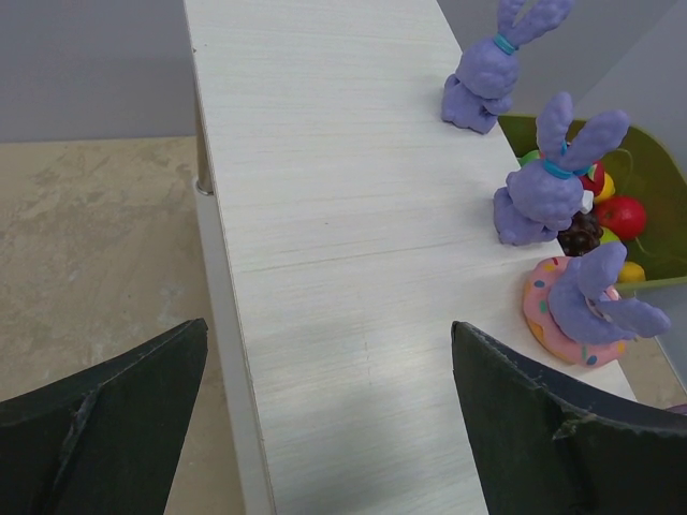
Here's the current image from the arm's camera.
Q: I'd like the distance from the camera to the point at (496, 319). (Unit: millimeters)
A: The point at (496, 319) sits about 222 mm away.
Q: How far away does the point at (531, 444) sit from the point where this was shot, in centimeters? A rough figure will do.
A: Looks like 9 cm.
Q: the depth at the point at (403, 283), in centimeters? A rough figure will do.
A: The point at (403, 283) sits about 22 cm away.
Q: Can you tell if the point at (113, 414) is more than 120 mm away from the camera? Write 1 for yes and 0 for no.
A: 0
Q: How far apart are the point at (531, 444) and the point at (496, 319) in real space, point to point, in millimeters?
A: Somewhere around 142 mm.
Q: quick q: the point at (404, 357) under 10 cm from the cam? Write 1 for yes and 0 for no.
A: 0
